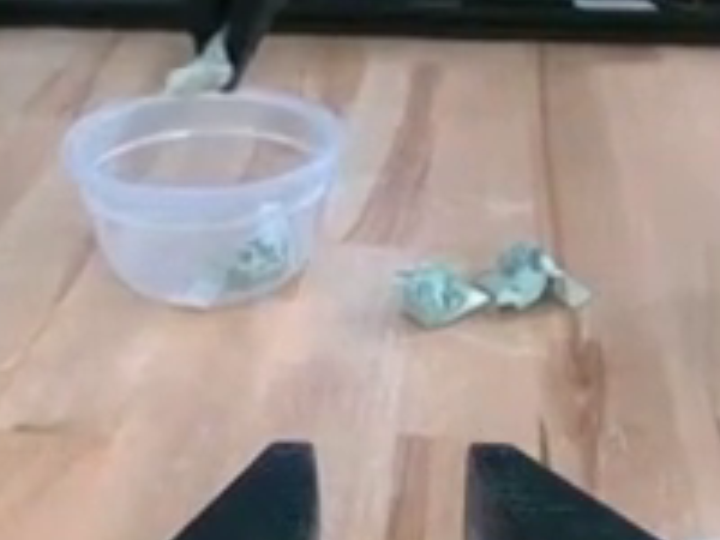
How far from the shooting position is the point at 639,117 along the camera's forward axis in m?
0.63

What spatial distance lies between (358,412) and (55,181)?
0.777 feet

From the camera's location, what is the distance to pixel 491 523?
9.5 cm

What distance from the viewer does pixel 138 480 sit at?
1.166 ft

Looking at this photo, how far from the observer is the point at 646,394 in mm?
398

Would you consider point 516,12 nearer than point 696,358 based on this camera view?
No

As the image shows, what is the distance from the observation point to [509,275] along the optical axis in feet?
1.49

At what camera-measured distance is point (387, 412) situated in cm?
38.9

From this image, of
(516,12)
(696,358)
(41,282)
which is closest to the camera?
(696,358)

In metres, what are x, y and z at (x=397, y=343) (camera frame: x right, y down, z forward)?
(0.013, 0.027, 0.427)

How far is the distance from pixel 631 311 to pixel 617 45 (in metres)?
0.32

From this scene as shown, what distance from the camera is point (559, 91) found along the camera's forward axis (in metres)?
0.66

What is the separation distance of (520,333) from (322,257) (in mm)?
95

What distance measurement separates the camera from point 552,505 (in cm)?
9.1

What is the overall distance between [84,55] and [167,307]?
0.32 m

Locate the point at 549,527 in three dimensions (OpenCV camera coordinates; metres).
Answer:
(0.014, 0.019, 0.088)

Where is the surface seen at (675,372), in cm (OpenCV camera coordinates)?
(10.8, 3.6, 41.0)

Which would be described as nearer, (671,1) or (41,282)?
(41,282)

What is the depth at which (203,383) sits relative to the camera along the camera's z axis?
0.40 m

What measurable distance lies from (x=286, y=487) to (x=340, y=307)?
1.159 ft

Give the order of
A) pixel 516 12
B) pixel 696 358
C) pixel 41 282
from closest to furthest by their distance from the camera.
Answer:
pixel 696 358 → pixel 41 282 → pixel 516 12

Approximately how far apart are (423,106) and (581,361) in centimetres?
26.1
